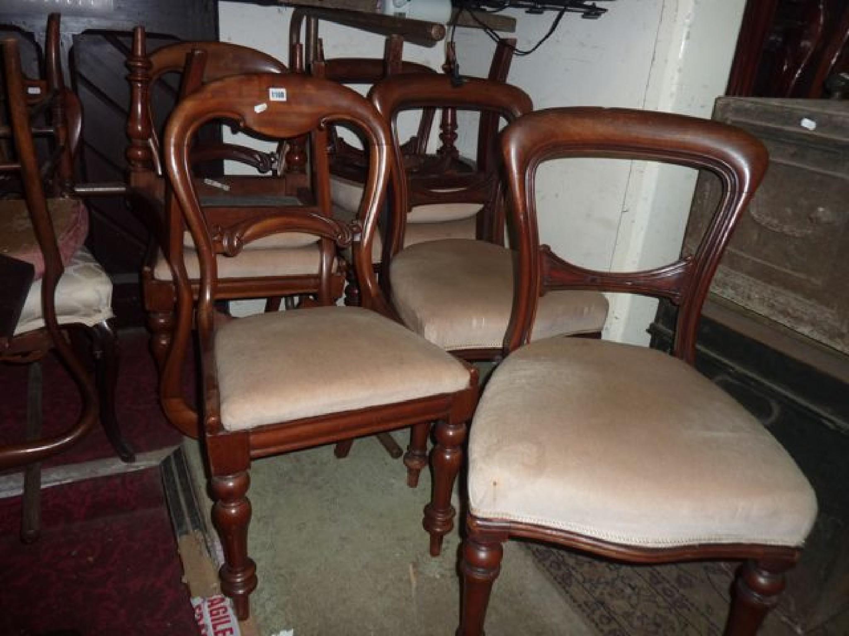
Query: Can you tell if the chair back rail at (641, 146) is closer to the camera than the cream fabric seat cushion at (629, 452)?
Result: Nope
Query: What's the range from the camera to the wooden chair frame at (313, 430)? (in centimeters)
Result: 119 centimetres
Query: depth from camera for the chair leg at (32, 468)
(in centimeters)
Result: 159 centimetres
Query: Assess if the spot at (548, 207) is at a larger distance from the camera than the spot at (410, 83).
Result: Yep
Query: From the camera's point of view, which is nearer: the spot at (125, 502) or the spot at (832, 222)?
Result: The spot at (832, 222)
